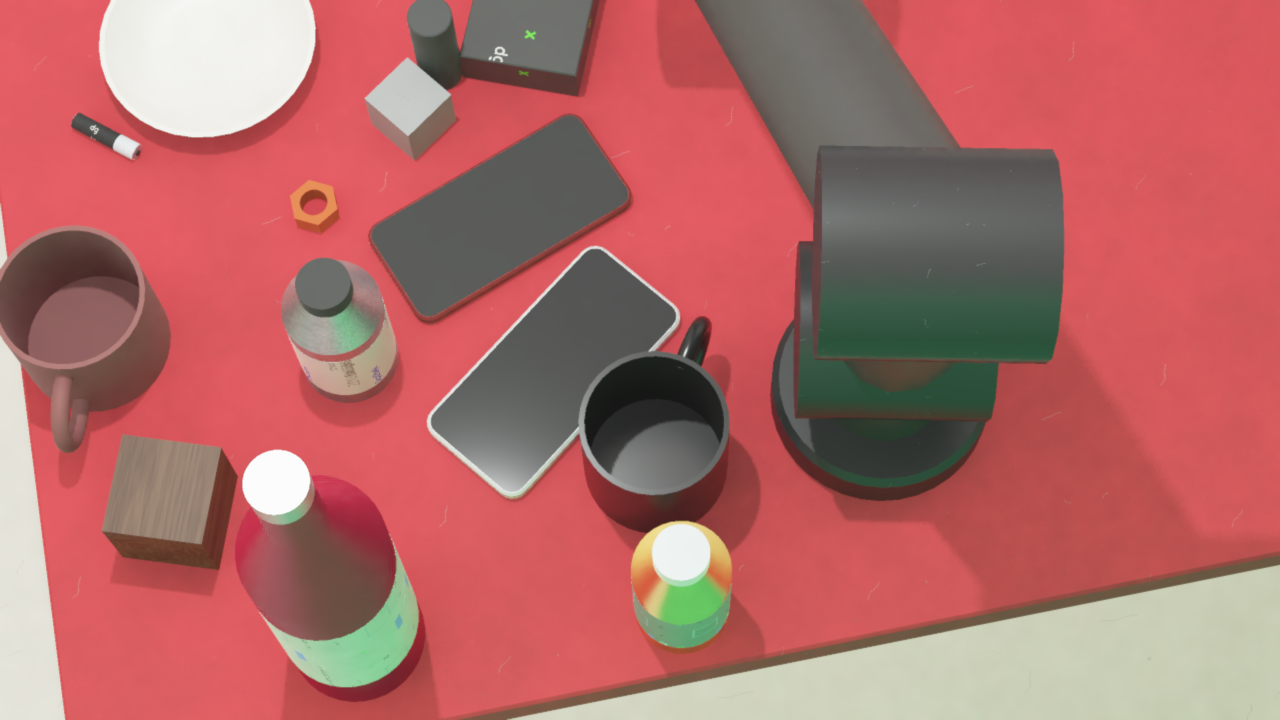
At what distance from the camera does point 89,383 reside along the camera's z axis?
4.715 ft

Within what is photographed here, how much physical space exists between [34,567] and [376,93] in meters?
1.047

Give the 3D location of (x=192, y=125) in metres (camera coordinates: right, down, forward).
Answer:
(-0.267, -0.140, 1.525)

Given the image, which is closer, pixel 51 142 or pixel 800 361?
pixel 800 361

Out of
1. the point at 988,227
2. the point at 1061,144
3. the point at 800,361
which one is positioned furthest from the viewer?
the point at 1061,144

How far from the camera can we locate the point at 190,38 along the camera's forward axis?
1556 mm

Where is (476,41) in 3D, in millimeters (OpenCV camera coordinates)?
(-97, -190, 1523)

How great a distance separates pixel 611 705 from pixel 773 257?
928 millimetres

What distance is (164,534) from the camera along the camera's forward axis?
1399 millimetres

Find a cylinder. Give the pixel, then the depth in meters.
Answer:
(435,41), 1.482 meters

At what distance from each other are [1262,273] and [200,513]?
24.69 inches

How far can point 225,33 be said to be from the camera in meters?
1.557

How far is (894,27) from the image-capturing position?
155.4cm

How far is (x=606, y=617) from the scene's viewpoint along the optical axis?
1.436 metres

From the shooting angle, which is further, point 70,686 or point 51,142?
point 51,142

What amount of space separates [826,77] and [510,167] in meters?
0.365

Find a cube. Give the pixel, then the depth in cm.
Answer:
[170, 502], 140.5 cm

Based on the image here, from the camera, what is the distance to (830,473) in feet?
4.690

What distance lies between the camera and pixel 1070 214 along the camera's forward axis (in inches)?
59.52
